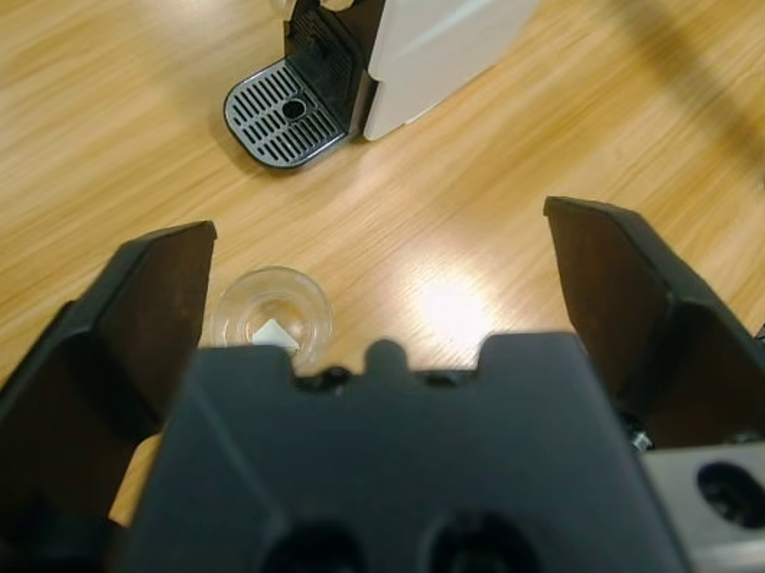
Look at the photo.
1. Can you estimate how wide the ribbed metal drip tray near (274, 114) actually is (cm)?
8.2 centimeters.
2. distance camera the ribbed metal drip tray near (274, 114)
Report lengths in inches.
13.7 inches.
